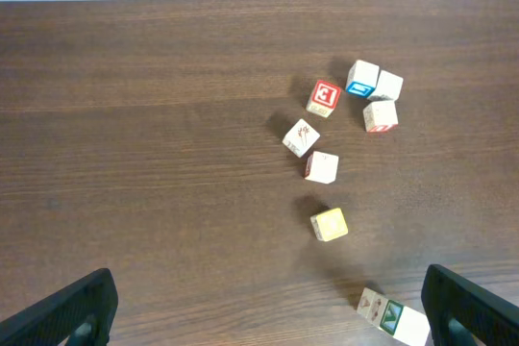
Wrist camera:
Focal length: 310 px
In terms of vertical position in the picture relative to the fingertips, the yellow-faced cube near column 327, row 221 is further up.
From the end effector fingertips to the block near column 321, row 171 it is 10.9 in.
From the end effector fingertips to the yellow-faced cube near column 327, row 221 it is 10.6 in.
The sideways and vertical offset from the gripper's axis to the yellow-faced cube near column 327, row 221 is 2.5 in right and 5.2 in down.
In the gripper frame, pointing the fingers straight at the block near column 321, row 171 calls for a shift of 2.3 in right and 3.4 in down.
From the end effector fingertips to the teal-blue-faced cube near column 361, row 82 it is 13.7 in.
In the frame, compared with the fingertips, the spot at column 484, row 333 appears lower.
